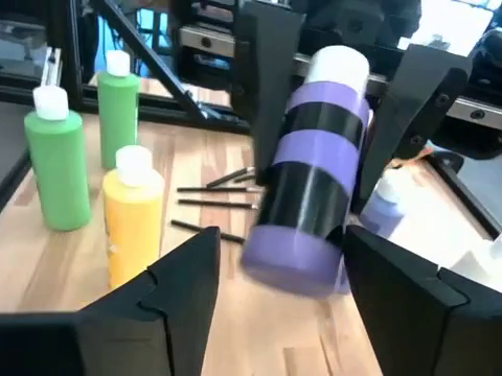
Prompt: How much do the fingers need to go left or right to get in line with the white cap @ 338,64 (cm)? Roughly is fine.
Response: 2 cm right.

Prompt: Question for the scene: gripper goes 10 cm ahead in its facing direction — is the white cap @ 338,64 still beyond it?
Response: No.

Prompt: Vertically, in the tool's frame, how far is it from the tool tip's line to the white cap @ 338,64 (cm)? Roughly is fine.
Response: 5 cm up.

